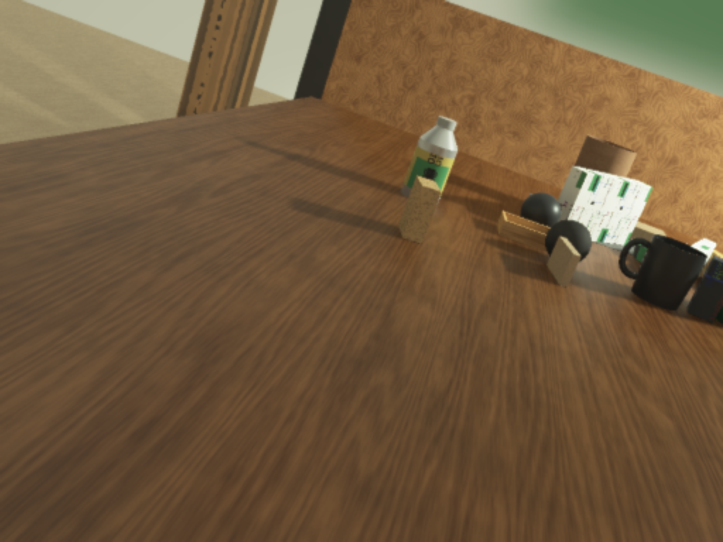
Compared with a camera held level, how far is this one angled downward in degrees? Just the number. 18
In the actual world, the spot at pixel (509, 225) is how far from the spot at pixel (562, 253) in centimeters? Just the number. 14.5
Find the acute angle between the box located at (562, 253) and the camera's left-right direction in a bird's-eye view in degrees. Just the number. 88
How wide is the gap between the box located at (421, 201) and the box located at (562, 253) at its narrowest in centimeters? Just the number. 19.6
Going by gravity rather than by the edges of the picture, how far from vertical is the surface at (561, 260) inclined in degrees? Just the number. 1
